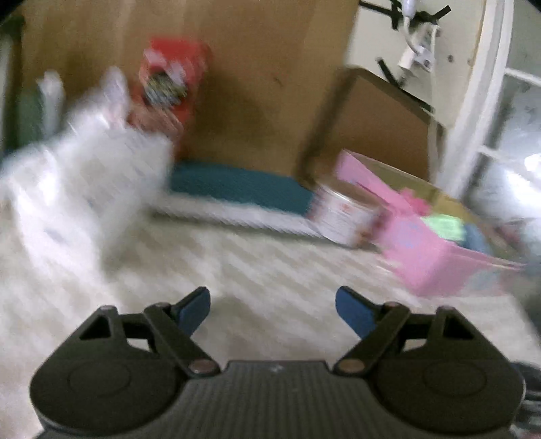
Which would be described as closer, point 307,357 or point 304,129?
point 307,357

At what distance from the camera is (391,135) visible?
18.86 inches

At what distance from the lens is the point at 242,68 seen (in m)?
0.368

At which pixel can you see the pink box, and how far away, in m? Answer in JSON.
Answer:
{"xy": [423, 260], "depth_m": 0.225}

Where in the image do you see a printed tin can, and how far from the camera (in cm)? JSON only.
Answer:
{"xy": [342, 216], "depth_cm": 26.2}

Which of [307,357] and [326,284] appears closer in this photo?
[307,357]

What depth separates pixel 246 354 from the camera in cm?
13.1

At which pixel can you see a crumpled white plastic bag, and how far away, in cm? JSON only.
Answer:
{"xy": [68, 189], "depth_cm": 10.5}

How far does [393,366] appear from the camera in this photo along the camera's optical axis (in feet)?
0.169

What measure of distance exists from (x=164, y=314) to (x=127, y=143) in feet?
0.511

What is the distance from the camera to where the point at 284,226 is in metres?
0.268

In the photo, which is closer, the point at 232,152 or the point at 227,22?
the point at 227,22

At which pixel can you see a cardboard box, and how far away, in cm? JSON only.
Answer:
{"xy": [372, 125], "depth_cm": 46.2}

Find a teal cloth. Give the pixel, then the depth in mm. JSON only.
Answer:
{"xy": [237, 184], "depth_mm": 334}

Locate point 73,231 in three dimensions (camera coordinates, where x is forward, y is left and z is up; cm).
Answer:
(11.6, 12.4, -0.1)

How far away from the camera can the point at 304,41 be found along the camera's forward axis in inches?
14.06

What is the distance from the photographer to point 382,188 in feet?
1.005

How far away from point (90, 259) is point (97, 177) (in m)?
0.053

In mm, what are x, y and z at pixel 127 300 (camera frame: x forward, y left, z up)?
(130, 92, -43)

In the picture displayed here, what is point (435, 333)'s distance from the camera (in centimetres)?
6.3

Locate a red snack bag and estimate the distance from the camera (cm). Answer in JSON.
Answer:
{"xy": [169, 84], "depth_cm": 26.6}

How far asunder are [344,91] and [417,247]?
0.346m

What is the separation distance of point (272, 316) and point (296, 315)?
1.8 centimetres
